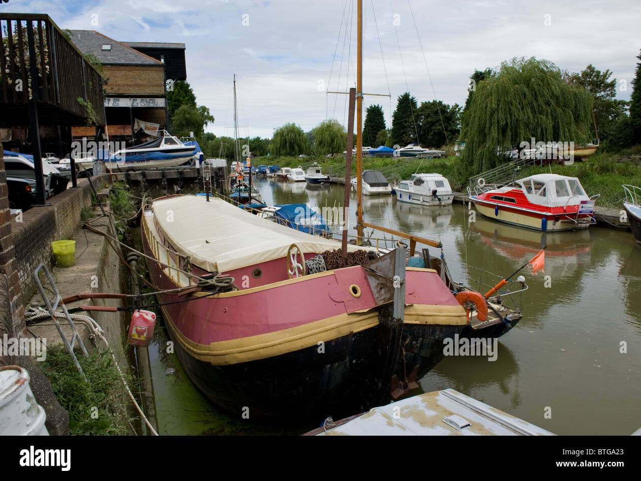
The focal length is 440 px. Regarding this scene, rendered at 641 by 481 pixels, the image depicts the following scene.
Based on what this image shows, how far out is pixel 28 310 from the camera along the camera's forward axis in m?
4.60

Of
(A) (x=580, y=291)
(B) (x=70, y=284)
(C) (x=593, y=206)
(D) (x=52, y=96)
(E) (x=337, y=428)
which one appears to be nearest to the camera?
(E) (x=337, y=428)

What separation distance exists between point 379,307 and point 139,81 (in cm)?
3216

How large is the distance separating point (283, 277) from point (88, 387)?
3.48m

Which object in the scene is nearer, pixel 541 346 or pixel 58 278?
pixel 58 278

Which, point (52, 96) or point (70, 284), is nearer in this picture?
point (70, 284)

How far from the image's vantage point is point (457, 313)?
643 centimetres

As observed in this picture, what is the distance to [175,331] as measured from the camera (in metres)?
7.48

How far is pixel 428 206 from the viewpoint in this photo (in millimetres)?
29449

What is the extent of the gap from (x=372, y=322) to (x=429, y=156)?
46494 millimetres

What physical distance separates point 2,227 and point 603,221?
23.5 metres

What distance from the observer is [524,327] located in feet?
33.2

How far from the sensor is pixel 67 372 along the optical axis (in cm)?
383

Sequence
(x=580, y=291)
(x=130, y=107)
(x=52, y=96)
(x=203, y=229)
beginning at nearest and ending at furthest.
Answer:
(x=52, y=96) → (x=203, y=229) → (x=580, y=291) → (x=130, y=107)

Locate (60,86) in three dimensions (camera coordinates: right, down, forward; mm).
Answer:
(-4506, -2658, 7583)

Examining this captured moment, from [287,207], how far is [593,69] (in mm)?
40430

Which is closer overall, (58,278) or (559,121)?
(58,278)

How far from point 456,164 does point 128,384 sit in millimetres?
30604

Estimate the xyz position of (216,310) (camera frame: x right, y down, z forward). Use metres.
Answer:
(-1.42, 0.95, 5.98)

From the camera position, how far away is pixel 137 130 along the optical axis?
3291 cm

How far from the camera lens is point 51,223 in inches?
263

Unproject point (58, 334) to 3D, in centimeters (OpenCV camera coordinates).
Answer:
(-258, 93, 432)
